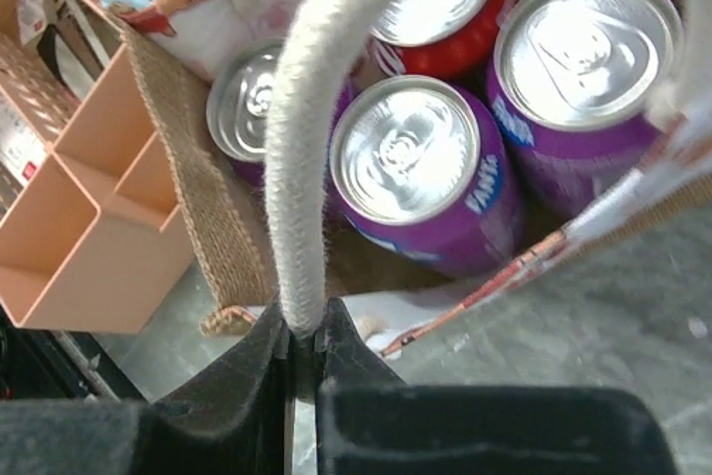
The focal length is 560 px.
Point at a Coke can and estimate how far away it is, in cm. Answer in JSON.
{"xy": [438, 28], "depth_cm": 19.2}
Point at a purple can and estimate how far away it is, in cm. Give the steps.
Location: (425, 184)
Edge pixels: (343, 206), (504, 152)
Apparent span = sqrt((504 - 343)^2 + (206 - 152)^2) = 170 px
Physical span: about 5.9 cm
Depth = focal length * physical span / apparent span = 560 * 5.9 / 170 = 19.4 cm
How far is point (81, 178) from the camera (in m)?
0.308
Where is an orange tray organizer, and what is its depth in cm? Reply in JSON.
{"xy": [84, 250], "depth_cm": 29.9}
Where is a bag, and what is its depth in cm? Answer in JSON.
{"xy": [240, 273], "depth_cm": 20.1}
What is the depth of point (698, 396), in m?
0.237
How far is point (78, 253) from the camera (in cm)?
29.7
